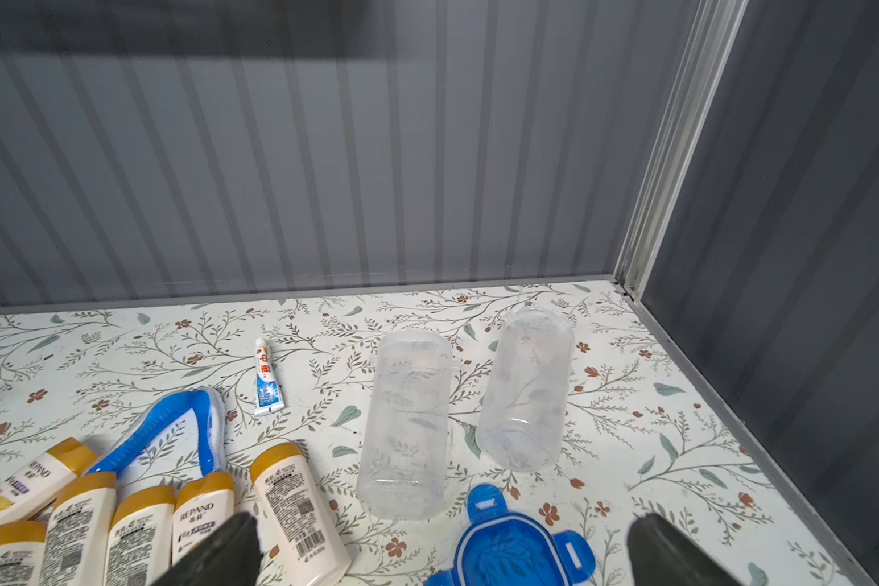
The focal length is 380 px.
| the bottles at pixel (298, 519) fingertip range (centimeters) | 24.9 |
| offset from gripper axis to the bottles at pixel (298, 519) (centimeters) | left 11.8; down 17.3 |
